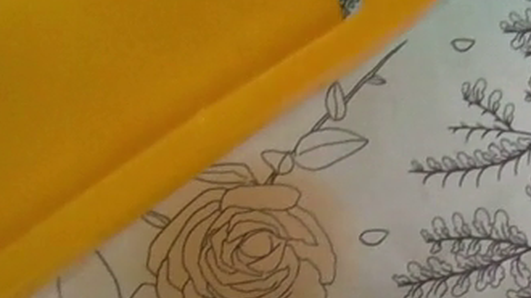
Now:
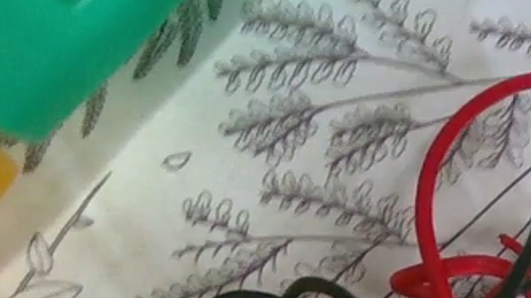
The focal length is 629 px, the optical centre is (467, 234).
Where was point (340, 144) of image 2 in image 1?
out of view
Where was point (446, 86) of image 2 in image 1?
out of view
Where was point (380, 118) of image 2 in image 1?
out of view
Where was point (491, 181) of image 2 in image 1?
out of view
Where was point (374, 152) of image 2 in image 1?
out of view
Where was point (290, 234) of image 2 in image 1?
out of view
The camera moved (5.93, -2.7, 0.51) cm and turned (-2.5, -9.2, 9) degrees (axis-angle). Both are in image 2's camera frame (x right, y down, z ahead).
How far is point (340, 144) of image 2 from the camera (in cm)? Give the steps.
In image 1: out of view, so can't triangulate
Depth ~ 10.9 cm
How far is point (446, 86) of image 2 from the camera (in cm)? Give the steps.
In image 1: out of view, so can't triangulate
Depth ~ 11.4 cm
